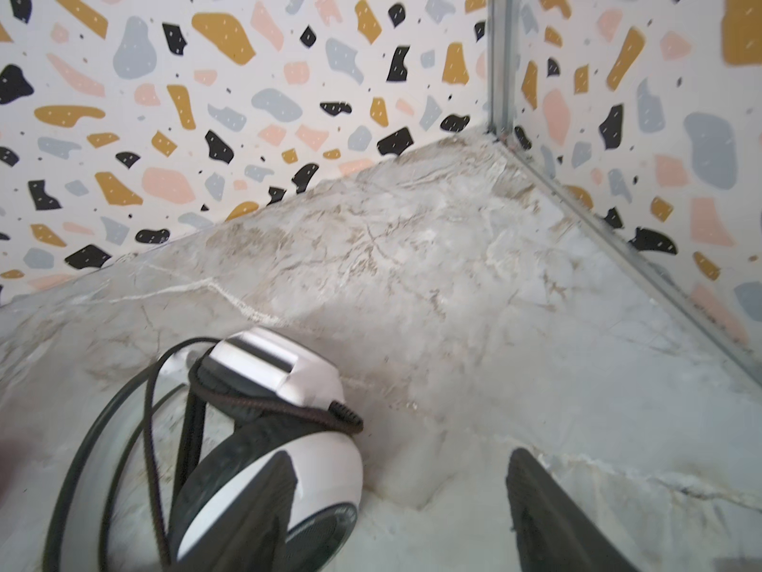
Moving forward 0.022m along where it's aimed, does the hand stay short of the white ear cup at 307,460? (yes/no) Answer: yes
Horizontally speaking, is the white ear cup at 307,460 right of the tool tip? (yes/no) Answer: no
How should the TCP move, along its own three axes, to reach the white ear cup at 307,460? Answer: 0.045m to the left, then 0.058m down, then 0.044m forward
